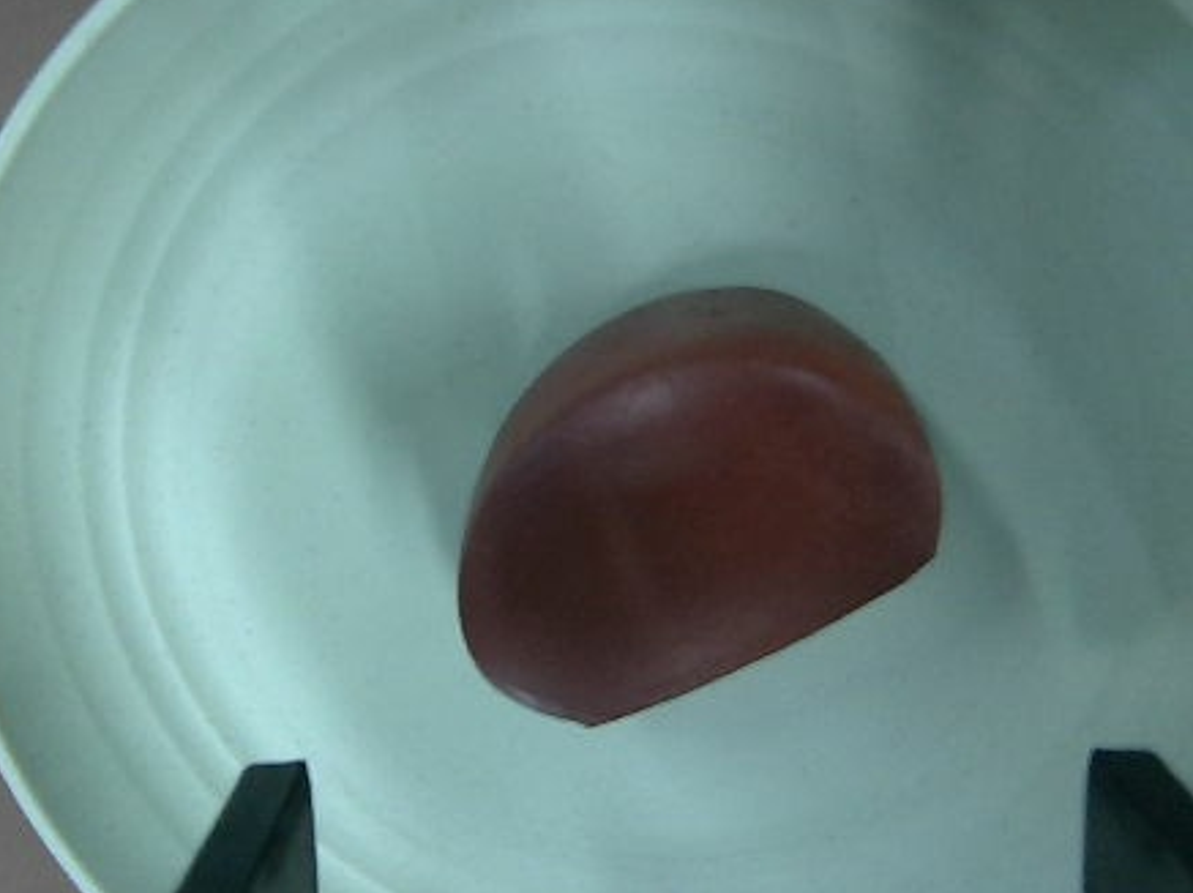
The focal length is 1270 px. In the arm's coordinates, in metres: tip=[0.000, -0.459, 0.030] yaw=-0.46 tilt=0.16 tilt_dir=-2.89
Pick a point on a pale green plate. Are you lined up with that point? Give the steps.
Pale green plate: at (257, 225)
Where the gripper would land: (701, 663)
Gap right in the picture ~ -0.063 m
Gap up in the picture ~ 0.068 m
Picture right, in the arm's axes = (cos(yaw), sin(yaw)) = (cos(-0.46), sin(-0.46)) = (0.896, -0.444)
Picture up, in the arm's axes = (-sin(yaw), cos(yaw)) = (0.444, 0.896)
Move = gap right * picture right + gap up * picture up = -0.063 * (0.896, -0.444) + 0.068 * (0.444, 0.896) = (-0.026, 0.089) m
Goal = tip + move = (0.000, -0.459) + (-0.026, 0.089) = (-0.026, -0.370) m
Distance to move = sqrt((-0.026)**2 + 0.089**2) = 0.093 m
Lined up (within 0.02 m)? 0.093 >= 0.02, so no
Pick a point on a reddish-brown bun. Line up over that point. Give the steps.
Reddish-brown bun: at (702, 495)
Where the gripper would land: (701, 663)
Gap right in the picture ~ 0.002 m
Gap up in the picture ~ 0.040 m
Picture right, in the arm's axes = (cos(yaw), sin(yaw)) = (cos(-0.46), sin(-0.46)) = (0.896, -0.444)
Picture up, in the arm's axes = (-sin(yaw), cos(yaw)) = (0.444, 0.896)
Move = gap right * picture right + gap up * picture up = 0.002 * (0.896, -0.444) + 0.040 * (0.444, 0.896) = (0.020, 0.035) m
Goal = tip + move = (0.000, -0.459) + (0.020, 0.035) = (0.020, -0.424) m
Distance to move = sqrt(0.020**2 + 0.035**2) = 0.040 m
Lined up before the move (within 0.02 m)? 0.040 >= 0.02, so no
